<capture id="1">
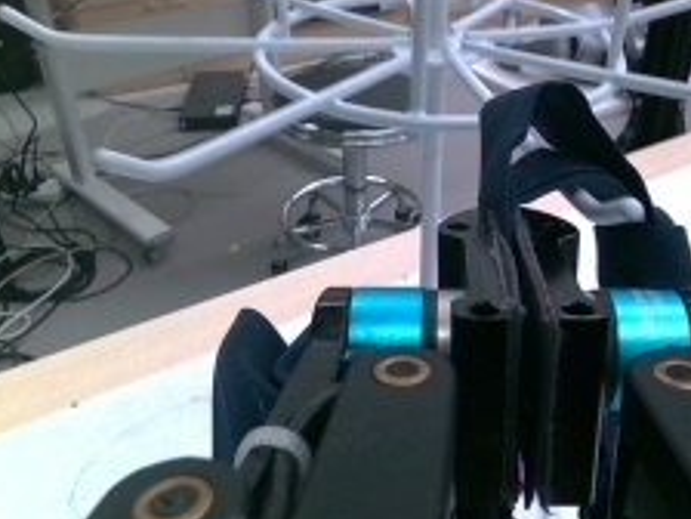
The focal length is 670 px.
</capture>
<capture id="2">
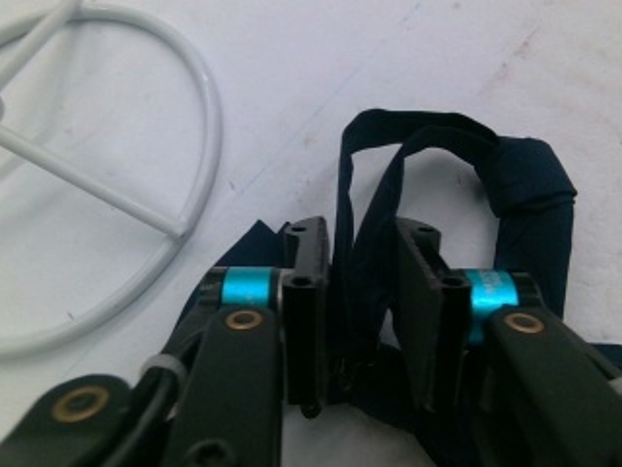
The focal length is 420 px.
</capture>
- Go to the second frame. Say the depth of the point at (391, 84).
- 0.14 m.
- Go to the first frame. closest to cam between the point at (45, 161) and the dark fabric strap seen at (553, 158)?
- The dark fabric strap seen at (553, 158).
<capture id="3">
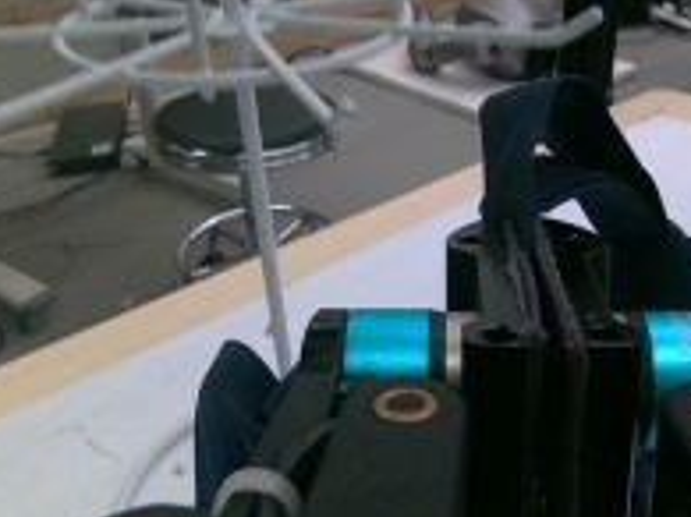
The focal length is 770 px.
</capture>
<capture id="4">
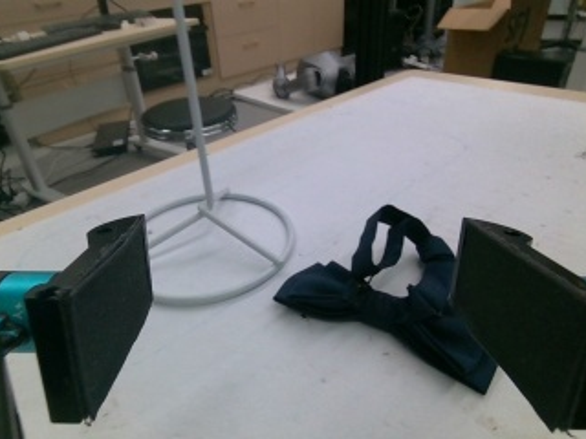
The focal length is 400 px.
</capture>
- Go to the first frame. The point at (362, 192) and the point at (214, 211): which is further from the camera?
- The point at (214, 211).
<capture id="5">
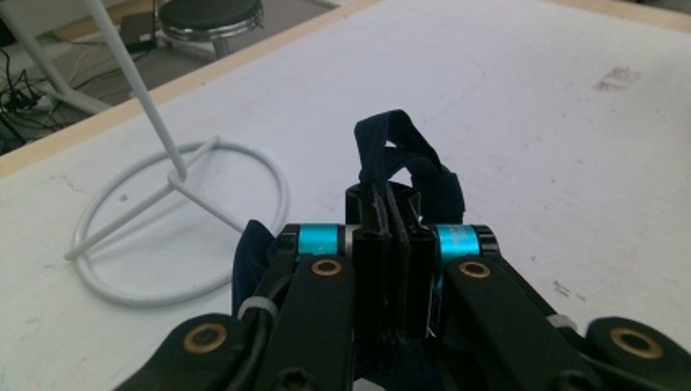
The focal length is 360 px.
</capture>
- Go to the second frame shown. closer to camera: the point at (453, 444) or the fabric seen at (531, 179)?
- The point at (453, 444).
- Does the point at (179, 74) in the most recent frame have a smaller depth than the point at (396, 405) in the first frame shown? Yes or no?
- No.
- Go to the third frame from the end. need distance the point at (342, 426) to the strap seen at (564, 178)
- 0.07 m.
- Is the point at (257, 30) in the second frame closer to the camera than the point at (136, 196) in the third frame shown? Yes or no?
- Yes.
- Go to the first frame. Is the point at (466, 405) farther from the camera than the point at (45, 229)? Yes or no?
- No.
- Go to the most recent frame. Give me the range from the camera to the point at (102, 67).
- 1.78 m.
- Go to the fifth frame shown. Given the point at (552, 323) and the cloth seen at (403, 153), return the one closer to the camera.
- The point at (552, 323).
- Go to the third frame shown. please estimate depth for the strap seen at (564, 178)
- 0.12 m.
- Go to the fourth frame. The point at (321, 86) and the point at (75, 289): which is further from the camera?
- The point at (321, 86).
